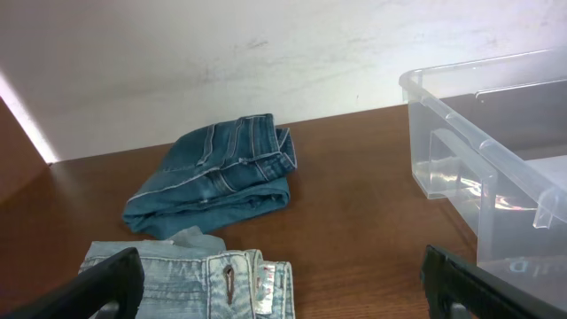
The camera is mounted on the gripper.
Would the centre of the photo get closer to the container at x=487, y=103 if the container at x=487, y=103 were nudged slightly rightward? No.
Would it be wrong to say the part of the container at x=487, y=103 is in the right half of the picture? No.
